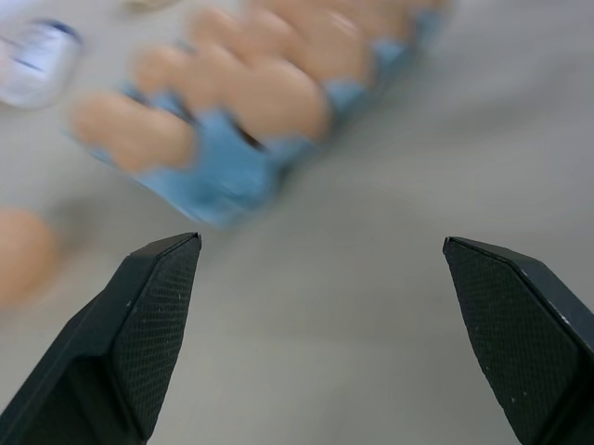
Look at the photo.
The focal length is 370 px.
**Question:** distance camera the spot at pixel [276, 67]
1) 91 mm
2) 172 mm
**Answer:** 2

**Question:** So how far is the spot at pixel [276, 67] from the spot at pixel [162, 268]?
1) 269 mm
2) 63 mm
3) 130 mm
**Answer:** 3

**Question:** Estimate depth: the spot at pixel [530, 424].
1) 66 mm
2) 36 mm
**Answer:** 1

